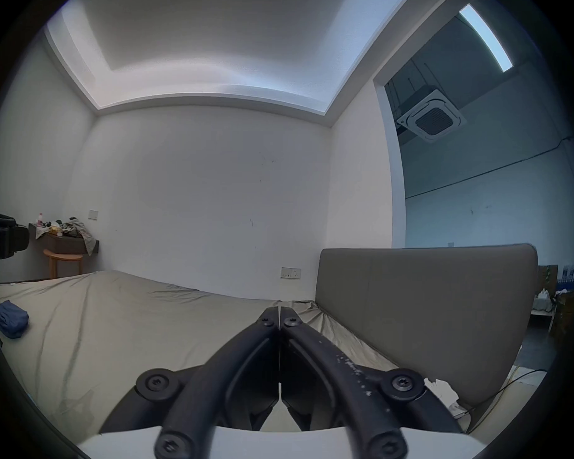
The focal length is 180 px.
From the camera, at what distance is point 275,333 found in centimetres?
8.0

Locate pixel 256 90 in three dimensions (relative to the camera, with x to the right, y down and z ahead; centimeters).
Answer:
(-33.7, -158.1, 159.0)

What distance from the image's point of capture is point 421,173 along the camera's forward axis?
406.4cm

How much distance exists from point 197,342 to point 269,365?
0.767 meters

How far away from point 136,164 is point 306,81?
6.571 ft

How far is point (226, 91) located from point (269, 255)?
1852mm

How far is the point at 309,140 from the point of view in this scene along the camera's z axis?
1.738 m

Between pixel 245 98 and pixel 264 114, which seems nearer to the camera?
pixel 245 98

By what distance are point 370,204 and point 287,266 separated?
0.876m

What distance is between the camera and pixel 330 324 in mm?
1013

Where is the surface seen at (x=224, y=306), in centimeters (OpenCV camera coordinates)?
(-44.0, 54.1, 111.8)

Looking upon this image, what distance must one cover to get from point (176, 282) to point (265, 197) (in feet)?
3.625

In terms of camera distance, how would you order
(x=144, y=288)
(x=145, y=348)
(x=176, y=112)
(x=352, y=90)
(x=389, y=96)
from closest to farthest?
(x=145, y=348)
(x=144, y=288)
(x=352, y=90)
(x=176, y=112)
(x=389, y=96)

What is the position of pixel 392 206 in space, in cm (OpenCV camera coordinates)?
(56.6, -12.4, 83.8)

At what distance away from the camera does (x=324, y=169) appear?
1731 mm

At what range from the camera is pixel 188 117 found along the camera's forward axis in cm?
147.3

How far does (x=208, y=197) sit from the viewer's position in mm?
1455

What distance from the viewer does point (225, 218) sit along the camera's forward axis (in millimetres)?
1471

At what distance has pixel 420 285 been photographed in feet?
1.719

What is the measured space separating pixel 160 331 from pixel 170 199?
1.185 metres

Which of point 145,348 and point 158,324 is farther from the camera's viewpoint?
point 158,324

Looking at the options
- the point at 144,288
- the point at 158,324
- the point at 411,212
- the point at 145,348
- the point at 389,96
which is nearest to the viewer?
the point at 145,348

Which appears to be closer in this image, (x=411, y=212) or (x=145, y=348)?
(x=145, y=348)
